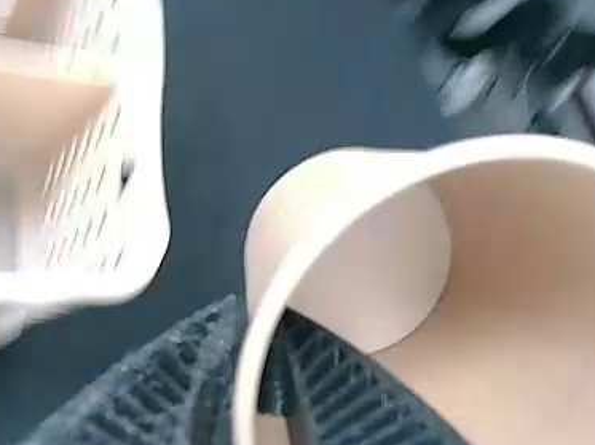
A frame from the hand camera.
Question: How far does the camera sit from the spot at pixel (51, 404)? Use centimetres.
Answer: 34.0 cm.

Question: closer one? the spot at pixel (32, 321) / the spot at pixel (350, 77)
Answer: The spot at pixel (32, 321).

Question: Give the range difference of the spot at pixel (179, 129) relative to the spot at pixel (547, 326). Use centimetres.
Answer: 23.9 cm.

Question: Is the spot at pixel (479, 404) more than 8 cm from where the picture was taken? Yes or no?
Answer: Yes.

